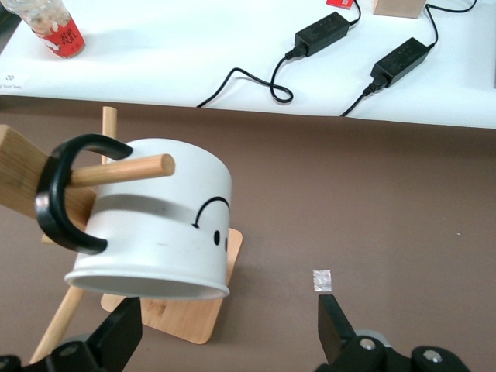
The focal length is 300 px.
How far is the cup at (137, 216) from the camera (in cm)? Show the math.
Physical size ≈ 10.5 cm
Edge pixels: (37, 212), (229, 220)
Apparent size = √((229 - 37)² + (220 - 212)²) = 192 px
Depth = focal length × physical size / apparent size = 300 × 10.5 / 192 = 16.4 cm
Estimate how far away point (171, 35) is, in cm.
65.1
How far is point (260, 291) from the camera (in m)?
0.42
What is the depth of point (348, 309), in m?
0.41
